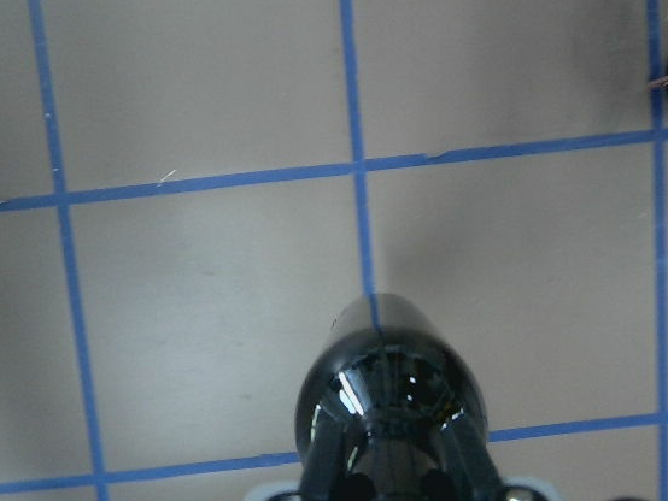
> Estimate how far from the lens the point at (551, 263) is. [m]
Somewhere near 0.459 metres.
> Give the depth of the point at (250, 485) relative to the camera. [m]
Approximately 0.486 metres.
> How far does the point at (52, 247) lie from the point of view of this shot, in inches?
The point at (52, 247) sits about 18.3 inches away.
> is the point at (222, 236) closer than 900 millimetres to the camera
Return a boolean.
True
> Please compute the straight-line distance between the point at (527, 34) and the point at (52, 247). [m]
The distance is about 0.421 metres.
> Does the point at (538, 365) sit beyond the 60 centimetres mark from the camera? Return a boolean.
False
